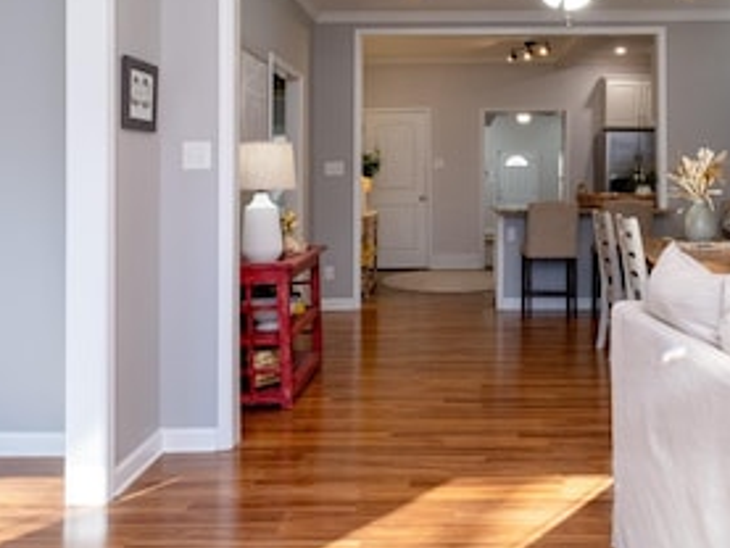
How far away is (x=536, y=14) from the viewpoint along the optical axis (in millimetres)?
7051

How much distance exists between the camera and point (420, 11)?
7.28m

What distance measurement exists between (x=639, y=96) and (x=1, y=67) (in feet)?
23.0

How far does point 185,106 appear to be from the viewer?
3686 millimetres

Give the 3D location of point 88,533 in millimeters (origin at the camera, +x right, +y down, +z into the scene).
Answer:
(-822, 795, 2904)

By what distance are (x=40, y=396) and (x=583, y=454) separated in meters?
2.17

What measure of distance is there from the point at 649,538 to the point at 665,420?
334 millimetres

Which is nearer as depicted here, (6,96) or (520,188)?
(6,96)

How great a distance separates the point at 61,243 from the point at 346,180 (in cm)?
417

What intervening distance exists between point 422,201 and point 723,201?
4.93 meters

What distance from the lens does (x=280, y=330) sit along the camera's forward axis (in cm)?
426

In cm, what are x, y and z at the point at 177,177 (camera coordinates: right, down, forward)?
(-72, -39, 369)

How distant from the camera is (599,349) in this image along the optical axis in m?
5.50

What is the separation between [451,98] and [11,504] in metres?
8.79

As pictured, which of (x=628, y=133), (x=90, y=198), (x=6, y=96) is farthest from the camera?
(x=628, y=133)

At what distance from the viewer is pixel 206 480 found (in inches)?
132

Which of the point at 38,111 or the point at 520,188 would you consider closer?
the point at 38,111

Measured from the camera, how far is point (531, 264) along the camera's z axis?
7.42 metres

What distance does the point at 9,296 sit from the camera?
3.74 meters

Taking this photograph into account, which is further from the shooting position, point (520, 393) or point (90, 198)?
point (520, 393)

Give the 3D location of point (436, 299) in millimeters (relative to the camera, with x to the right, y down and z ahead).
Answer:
(717, 238, 8422)

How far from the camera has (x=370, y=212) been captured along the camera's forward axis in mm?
10582

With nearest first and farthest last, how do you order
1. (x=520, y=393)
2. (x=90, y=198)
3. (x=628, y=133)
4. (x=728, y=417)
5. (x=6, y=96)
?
(x=728, y=417)
(x=90, y=198)
(x=6, y=96)
(x=520, y=393)
(x=628, y=133)
